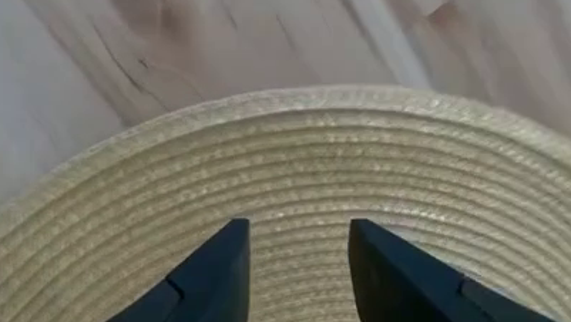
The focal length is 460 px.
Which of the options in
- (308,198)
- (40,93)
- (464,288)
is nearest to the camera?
(464,288)

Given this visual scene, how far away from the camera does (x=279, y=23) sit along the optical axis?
14.9cm

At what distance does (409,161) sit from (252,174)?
2.22 inches

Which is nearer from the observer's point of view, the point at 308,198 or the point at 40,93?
the point at 40,93

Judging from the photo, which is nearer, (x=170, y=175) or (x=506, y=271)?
(x=170, y=175)

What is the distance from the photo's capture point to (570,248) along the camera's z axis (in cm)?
18.6

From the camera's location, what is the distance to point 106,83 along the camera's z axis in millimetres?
144

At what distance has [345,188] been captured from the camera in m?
0.165

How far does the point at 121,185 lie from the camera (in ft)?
0.500

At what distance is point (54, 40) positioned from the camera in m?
0.139

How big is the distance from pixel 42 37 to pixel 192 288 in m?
0.108

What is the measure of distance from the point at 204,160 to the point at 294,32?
0.052m

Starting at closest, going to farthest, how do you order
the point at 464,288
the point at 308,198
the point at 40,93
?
the point at 464,288 < the point at 40,93 < the point at 308,198

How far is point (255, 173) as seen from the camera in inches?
6.25

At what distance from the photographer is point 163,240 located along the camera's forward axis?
6.21 inches

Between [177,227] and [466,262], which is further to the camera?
[466,262]

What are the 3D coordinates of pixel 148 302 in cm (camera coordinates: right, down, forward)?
(-2.0, 2.0, 6.5)

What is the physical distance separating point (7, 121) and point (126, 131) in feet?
0.121

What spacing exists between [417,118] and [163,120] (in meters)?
0.088

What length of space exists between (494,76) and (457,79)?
0.046 ft

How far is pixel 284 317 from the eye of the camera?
0.172m

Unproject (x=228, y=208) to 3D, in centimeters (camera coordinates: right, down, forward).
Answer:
(-2.0, 1.7, 16.0)

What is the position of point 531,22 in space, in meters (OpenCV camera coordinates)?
(0.086, -0.048, 0.164)
